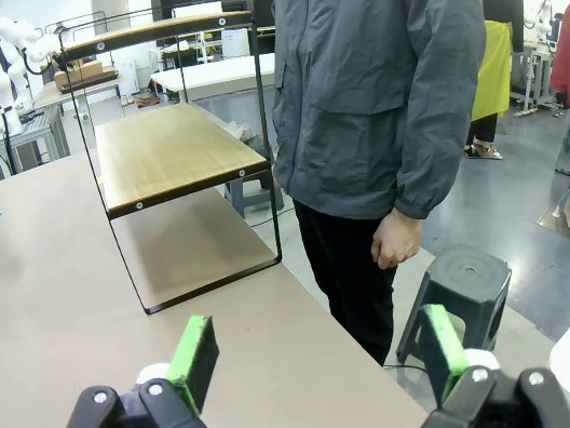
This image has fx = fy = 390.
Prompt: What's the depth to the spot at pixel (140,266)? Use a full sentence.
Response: The spot at pixel (140,266) lies at roughly 58cm from the camera.

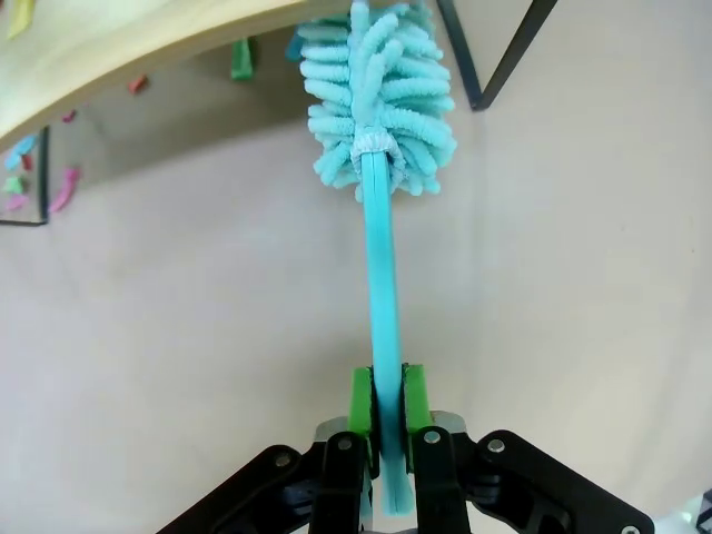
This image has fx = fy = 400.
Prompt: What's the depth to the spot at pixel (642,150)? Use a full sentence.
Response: The spot at pixel (642,150) lies at roughly 26cm from the camera.

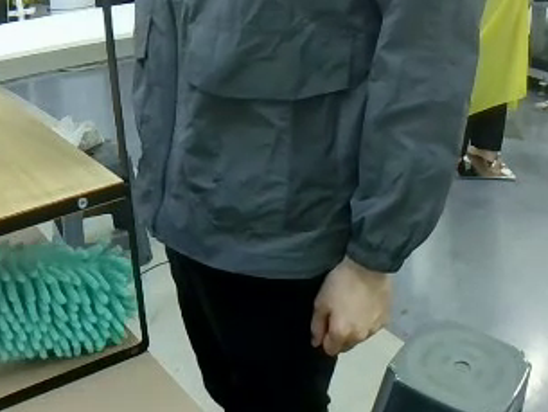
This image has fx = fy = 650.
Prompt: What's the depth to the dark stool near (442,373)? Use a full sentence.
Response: The dark stool near (442,373) lies at roughly 118cm from the camera.

